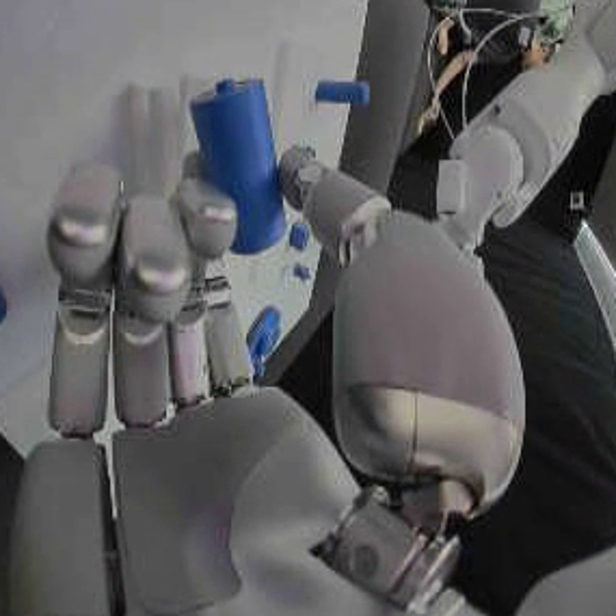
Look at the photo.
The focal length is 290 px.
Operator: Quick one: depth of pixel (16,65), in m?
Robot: 0.050 m or so.
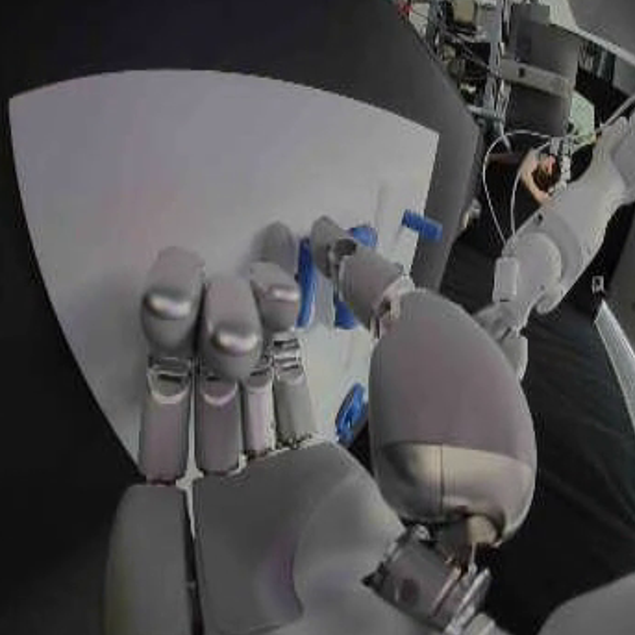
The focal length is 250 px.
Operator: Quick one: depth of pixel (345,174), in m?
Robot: 0.160 m or so.
